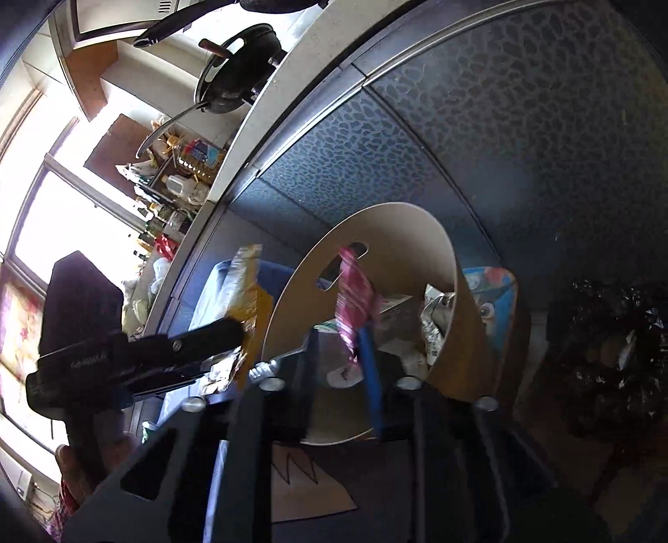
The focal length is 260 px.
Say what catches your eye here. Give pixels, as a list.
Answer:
- pink wrapper [353, 293]

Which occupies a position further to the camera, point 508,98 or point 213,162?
point 213,162

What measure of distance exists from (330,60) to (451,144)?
0.166 metres

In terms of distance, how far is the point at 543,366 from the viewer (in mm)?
381

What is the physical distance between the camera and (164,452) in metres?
0.048

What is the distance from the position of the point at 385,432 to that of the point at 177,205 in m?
1.315

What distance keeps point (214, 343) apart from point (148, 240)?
139.3 centimetres

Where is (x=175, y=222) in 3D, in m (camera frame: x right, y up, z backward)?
(-0.781, 0.262, -1.064)

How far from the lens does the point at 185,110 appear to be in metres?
0.462

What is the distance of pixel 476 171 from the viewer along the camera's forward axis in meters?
0.268

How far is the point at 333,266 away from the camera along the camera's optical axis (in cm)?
30.8

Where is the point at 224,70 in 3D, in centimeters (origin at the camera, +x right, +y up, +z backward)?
(-27.0, 49.8, -43.0)

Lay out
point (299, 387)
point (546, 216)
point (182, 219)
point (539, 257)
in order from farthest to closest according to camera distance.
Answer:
1. point (182, 219)
2. point (539, 257)
3. point (546, 216)
4. point (299, 387)

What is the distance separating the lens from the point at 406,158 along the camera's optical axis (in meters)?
0.313

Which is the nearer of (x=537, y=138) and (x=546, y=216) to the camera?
(x=537, y=138)

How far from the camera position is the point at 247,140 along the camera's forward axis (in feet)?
1.317

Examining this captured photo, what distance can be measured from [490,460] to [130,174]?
1.499 meters

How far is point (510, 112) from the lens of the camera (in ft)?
0.555
